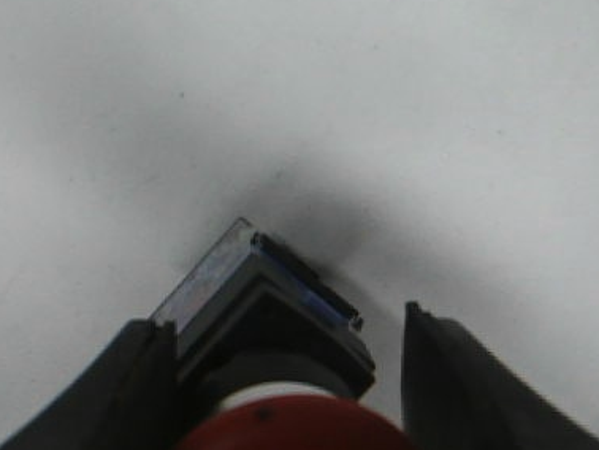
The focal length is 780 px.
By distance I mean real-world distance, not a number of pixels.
How far is the spot at x=420, y=282 to the spot at x=168, y=300?
Answer: approximately 5.8 centimeters
What distance separates the spot at x=67, y=30 from the camera?
Answer: approximately 16.2 centimeters
I need the actual distance from the spot at x=195, y=108 to the spot at x=477, y=298, not the on-screen one.
Answer: approximately 7.8 centimeters
Depth order question: does the spot at x=251, y=373 come after the spot at x=374, y=130 going away from the camera? Write 1 for yes and 0 for no.
Answer: 0
Q: distance between the spot at x=374, y=130 and the spot at x=67, y=30?
Answer: approximately 6.9 centimeters
Depth to the spot at x=195, y=108, please.
Answer: approximately 16.8 centimeters
Let me know the depth of the spot at x=420, y=282.
Answer: approximately 18.0 centimeters
